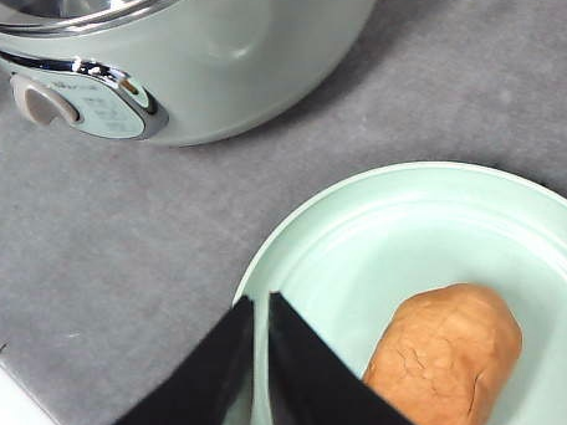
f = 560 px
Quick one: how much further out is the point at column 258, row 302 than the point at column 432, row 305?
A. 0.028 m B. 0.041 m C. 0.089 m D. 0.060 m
D. 0.060 m
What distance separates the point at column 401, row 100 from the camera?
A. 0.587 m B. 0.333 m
B. 0.333 m
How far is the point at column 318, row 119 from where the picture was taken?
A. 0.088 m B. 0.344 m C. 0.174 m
B. 0.344 m
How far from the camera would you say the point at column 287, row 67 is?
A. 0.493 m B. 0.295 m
B. 0.295 m
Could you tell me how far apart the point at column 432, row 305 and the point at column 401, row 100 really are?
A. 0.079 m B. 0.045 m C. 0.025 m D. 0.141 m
D. 0.141 m
